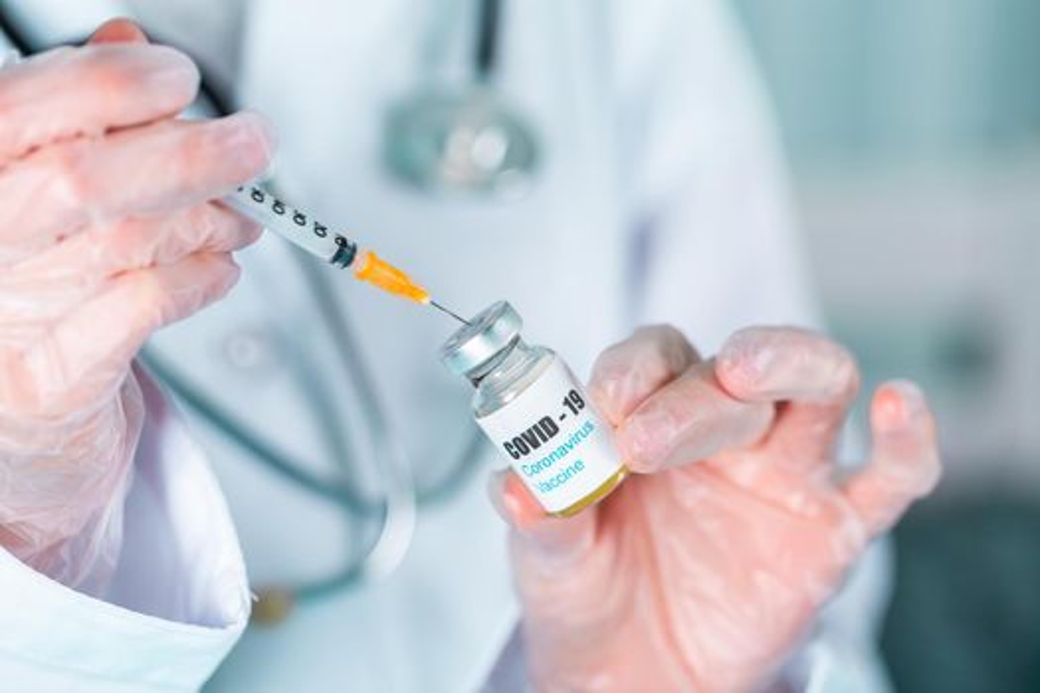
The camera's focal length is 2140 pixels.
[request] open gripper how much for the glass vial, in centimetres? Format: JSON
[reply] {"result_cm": 2.3}
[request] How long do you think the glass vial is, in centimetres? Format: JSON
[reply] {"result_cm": 4.8}
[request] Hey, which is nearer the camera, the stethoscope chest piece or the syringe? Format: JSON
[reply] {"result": "syringe"}
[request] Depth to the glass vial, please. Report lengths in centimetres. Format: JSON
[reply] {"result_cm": 46.5}
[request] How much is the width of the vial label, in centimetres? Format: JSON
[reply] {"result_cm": 2.7}
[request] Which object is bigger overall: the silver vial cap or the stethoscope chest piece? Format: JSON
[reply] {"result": "stethoscope chest piece"}
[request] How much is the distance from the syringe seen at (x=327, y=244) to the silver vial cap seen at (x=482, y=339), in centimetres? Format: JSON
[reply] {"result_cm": 5.0}
